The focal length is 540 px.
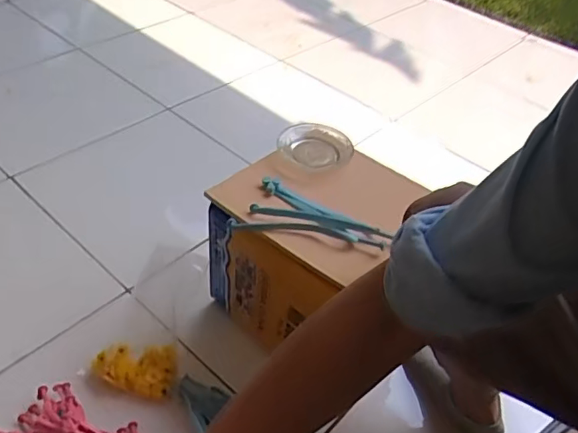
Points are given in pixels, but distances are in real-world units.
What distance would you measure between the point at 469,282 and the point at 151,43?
1.358 metres

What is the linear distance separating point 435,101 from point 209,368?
0.925 m

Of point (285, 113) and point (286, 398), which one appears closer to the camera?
point (286, 398)

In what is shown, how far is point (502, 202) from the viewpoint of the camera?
0.936 ft

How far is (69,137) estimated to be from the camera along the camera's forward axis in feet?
4.344

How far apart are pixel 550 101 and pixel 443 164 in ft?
1.280

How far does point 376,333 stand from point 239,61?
1170mm

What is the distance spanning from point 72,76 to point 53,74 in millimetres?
47

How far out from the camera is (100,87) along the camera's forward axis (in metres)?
1.316

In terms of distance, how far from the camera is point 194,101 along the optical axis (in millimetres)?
1276

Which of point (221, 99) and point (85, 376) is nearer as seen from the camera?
point (85, 376)

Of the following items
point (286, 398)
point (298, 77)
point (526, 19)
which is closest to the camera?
point (286, 398)

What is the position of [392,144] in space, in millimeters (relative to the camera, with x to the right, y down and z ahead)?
(253, -176, 1307)

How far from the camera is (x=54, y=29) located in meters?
1.480

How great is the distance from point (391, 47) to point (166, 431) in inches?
45.49

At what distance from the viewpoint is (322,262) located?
2.155 feet

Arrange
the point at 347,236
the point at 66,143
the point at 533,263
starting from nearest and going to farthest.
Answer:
the point at 533,263, the point at 347,236, the point at 66,143

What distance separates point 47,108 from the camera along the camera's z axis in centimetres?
128.1

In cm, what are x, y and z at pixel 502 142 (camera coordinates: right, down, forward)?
(56.7, -19.7, 142.4)

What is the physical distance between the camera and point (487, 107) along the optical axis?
1419mm

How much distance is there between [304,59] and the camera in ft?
4.894

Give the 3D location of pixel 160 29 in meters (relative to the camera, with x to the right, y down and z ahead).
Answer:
(-0.369, -0.540, 1.540)
